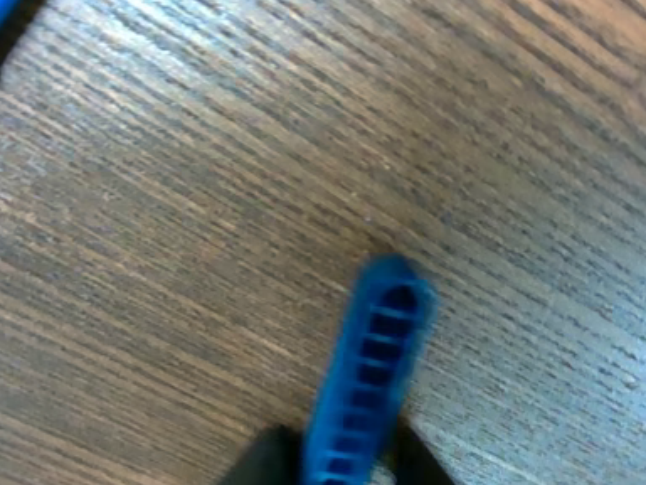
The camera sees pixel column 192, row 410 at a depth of 9.4 cm.
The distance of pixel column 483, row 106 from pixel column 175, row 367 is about 6.4 cm.
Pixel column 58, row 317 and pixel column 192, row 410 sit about 2.7 cm from each other.
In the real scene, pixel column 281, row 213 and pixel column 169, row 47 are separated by 2.8 cm, point to point.
